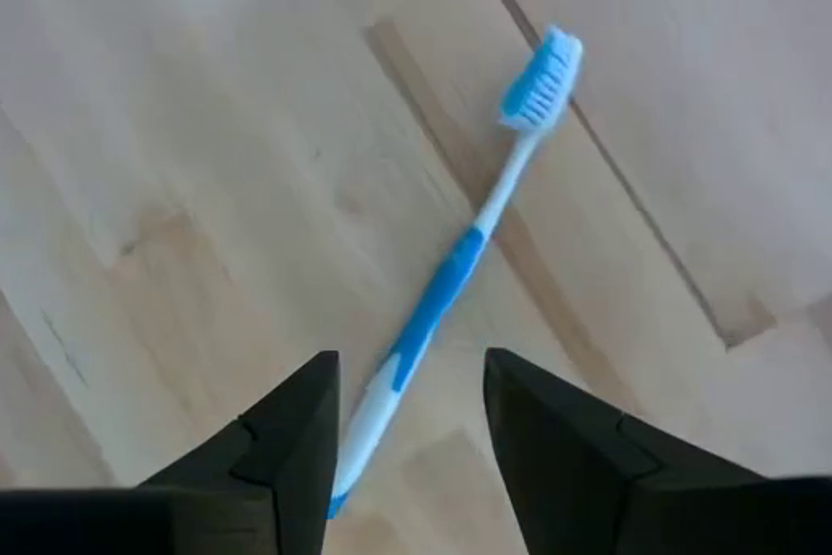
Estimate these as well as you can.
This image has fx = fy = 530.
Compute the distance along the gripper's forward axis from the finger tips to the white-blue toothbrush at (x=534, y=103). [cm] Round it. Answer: Approx. 8 centimetres
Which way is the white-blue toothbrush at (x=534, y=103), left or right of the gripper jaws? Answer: Right
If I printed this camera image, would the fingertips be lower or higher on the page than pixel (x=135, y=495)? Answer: Higher
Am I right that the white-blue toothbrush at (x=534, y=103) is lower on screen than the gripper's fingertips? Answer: No
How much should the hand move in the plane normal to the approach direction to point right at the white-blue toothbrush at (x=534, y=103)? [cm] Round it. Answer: Right by 4 centimetres, then up by 5 centimetres
